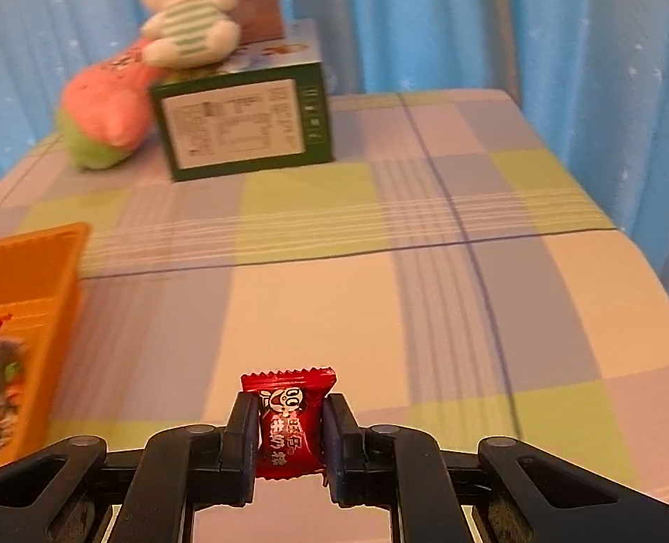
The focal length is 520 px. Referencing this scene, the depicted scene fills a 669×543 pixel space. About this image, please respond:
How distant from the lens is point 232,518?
29.7 cm

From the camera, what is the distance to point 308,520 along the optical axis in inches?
11.60

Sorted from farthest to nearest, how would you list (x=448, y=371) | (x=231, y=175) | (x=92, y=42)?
(x=92, y=42) → (x=231, y=175) → (x=448, y=371)

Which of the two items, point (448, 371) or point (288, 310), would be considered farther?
point (288, 310)

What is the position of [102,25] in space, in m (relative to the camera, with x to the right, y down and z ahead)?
(-0.443, -0.487, 0.882)

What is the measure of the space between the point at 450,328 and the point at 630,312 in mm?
161

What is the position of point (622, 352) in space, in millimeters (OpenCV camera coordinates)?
(226, 61, 367)

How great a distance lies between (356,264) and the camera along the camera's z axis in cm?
47.7

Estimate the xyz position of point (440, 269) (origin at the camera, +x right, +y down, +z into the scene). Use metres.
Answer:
(0.094, -0.002, 0.463)

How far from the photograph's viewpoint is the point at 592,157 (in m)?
0.87

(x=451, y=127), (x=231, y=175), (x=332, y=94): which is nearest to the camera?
(x=231, y=175)

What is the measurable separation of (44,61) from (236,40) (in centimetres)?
74.8

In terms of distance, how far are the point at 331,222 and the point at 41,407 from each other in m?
0.32

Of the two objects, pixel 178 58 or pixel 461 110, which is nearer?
pixel 178 58

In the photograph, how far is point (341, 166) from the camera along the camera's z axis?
0.61 meters

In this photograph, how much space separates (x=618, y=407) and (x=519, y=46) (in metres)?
0.60

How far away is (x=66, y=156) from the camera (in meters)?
0.74

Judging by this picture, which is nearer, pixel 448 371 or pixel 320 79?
pixel 448 371

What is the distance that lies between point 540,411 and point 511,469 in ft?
0.95

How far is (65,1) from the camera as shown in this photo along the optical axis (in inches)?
34.07

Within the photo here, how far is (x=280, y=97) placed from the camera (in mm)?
572

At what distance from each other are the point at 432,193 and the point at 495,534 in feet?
1.64

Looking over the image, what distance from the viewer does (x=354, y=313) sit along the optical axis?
1.412ft
